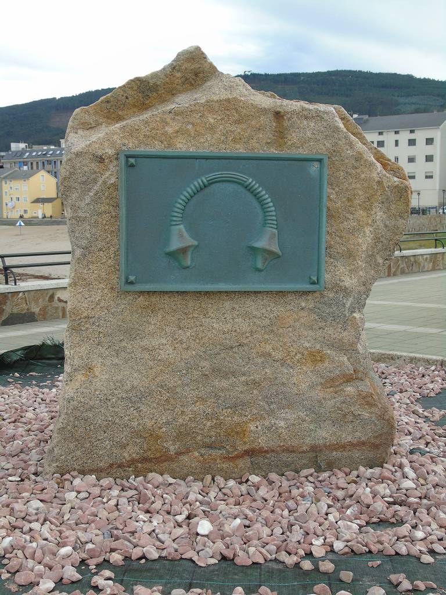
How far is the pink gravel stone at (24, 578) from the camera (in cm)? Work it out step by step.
Edges: (14, 577), (34, 577)
Actual span ≈ 7.9 cm
Span in pixels = 34 - 14 = 20 px
Focal length ≈ 640 px
Depth = focal length · actual span / span in pixels = 640 · 7.9 / 20 = 252.8 cm
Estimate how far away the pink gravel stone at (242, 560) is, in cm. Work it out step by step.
Edges: (234, 561), (252, 561)
Actual span ≈ 7.5 cm
Span in pixels = 252 - 234 = 18 px
Depth = focal length · actual span / span in pixels = 640 · 7.5 / 18 = 266.7 cm
